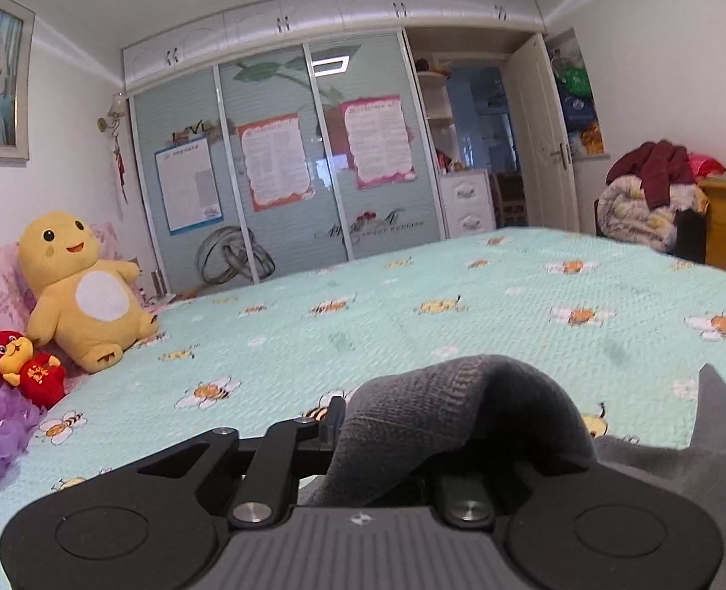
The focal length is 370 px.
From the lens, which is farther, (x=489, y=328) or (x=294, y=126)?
(x=294, y=126)

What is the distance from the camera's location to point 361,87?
226.5 centimetres

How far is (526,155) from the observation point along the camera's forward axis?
3.014 m

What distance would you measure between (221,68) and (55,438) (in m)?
2.487

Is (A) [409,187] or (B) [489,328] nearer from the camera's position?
(B) [489,328]

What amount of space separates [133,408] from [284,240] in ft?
6.281

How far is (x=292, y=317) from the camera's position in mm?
1065

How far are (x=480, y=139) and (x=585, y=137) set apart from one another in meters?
2.359

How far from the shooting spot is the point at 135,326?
1.138 metres

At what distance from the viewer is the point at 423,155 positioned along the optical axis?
2430 millimetres

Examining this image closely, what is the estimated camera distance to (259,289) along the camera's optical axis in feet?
5.002

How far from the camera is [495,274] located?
1.078 m

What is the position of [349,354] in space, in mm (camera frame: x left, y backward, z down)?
(27, -751, 121)

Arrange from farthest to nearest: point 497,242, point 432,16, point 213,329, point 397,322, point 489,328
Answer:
1. point 432,16
2. point 497,242
3. point 213,329
4. point 397,322
5. point 489,328

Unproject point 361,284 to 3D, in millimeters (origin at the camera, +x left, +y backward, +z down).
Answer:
(6, -1256, -35)

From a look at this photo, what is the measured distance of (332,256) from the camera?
2536mm

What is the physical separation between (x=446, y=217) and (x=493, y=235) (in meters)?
0.959

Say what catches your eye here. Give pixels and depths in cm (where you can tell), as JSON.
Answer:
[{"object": "dark grey knit garment", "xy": [466, 400]}, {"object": "small red plush", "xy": [24, 360]}, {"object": "yellow plush toy", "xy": [79, 291], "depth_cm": 95.6}, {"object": "wooden dresser", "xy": [724, 216]}, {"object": "mint bee-print bedspread", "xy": [416, 296], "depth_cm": 102.9}, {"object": "sliding wardrobe", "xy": [287, 167], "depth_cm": 235.9}]
